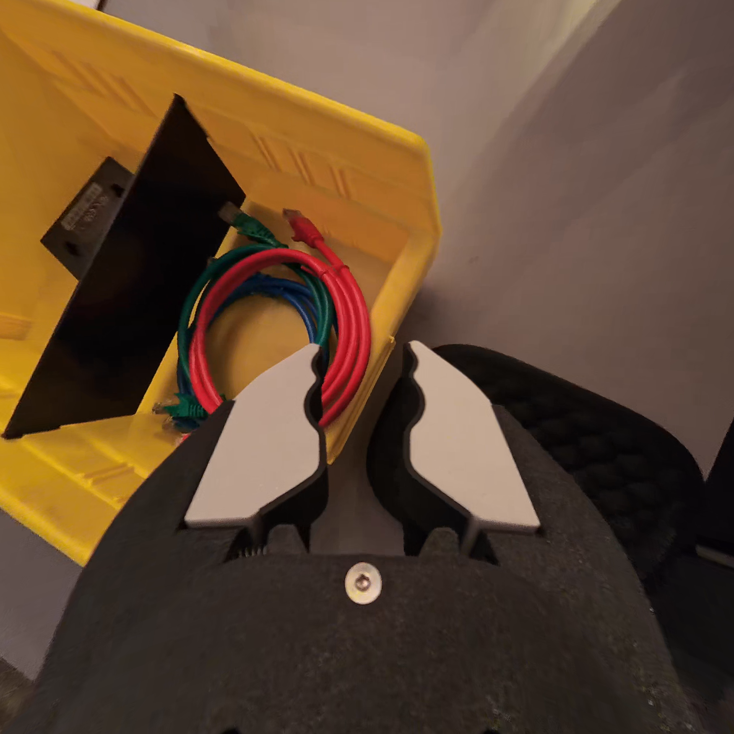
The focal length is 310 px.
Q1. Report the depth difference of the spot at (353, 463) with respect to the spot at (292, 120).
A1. Looks like 8.0 cm.

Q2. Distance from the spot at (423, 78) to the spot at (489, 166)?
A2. Roughly 8.3 cm in a straight line.

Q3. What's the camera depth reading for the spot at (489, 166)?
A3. Around 21.3 cm.

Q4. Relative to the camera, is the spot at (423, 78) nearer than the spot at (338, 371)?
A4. No.

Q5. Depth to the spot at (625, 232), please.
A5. The camera is 19.8 cm from the spot at (625, 232).

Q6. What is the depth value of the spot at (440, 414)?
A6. 8.9 cm, roughly.

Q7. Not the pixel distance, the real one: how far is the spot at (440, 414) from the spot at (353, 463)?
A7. ~14.2 cm

